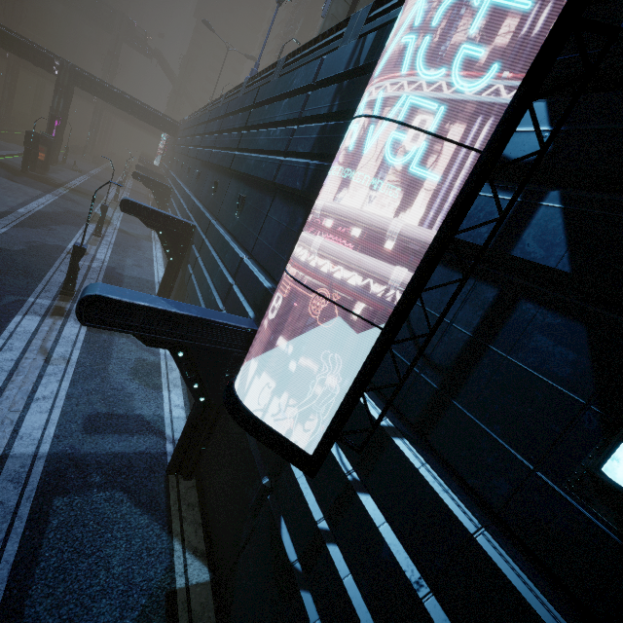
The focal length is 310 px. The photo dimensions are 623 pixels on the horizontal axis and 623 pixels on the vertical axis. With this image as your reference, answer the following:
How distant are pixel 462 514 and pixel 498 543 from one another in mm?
337

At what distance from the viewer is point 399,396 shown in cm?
420

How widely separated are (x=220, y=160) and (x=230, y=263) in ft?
27.5

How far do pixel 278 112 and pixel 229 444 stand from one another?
34.1 feet

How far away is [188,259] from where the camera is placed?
56.5 feet

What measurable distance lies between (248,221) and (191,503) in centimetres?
870

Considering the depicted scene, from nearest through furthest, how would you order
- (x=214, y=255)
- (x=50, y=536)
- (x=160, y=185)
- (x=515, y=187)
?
1. (x=515, y=187)
2. (x=50, y=536)
3. (x=214, y=255)
4. (x=160, y=185)

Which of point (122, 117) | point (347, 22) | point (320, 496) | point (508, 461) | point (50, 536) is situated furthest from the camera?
point (122, 117)

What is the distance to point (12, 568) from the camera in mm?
5641

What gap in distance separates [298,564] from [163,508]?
4.69 m

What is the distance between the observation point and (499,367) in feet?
10.8

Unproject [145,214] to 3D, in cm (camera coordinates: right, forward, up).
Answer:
(-853, 1602, 498)

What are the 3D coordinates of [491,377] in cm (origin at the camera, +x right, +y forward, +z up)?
(192, 333, -70)

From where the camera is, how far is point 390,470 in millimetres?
3795

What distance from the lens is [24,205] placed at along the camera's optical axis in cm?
2264

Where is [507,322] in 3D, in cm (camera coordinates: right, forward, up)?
(209, 332, -12)

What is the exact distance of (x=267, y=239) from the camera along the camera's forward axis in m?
9.17

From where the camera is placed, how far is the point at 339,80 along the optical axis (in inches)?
300

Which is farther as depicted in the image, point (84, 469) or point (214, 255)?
point (214, 255)

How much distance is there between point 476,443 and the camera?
10.8ft

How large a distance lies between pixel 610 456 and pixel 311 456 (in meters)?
3.16

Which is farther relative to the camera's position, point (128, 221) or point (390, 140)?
point (128, 221)
